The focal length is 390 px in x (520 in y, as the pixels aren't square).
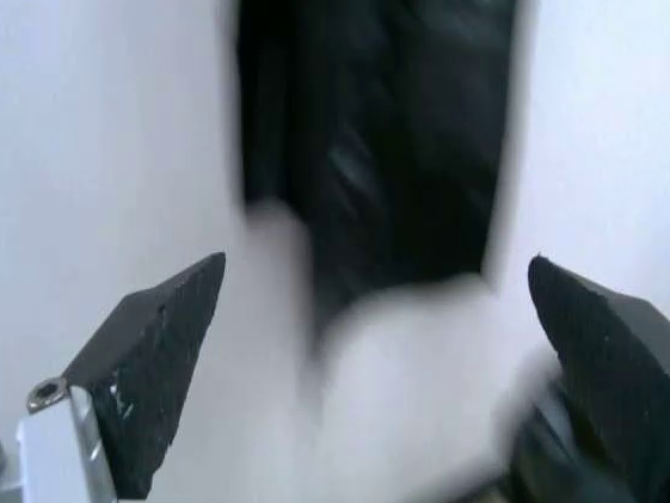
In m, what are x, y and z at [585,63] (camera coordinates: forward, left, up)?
(0.467, -0.308, 0.172)

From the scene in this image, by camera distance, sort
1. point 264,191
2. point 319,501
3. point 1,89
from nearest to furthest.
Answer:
point 1,89 → point 264,191 → point 319,501

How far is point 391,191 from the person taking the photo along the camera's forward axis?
38.5cm

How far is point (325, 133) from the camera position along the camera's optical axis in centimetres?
33.4

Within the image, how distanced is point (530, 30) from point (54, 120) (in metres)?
0.450

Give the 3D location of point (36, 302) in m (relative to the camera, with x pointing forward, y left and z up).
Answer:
(0.294, 0.225, -0.029)

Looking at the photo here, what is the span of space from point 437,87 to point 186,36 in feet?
0.714

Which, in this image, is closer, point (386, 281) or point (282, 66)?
point (282, 66)

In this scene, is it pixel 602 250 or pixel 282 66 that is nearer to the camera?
pixel 282 66

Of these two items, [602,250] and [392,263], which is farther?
[602,250]

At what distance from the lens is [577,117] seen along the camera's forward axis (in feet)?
1.593

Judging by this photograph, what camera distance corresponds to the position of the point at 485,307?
51.1cm

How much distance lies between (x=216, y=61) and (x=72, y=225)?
14.2 centimetres

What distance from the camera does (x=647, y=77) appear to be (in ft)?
1.705

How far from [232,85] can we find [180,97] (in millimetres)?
40

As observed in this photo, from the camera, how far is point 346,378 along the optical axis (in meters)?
0.442

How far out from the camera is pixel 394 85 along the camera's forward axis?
0.348m

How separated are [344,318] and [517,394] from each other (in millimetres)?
348

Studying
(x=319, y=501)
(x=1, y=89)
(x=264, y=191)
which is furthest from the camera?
(x=319, y=501)

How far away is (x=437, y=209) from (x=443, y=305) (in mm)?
109

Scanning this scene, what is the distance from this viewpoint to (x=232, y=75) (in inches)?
12.27

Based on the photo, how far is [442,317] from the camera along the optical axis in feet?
1.577

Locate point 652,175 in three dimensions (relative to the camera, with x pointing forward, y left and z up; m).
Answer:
(0.587, -0.497, 0.090)
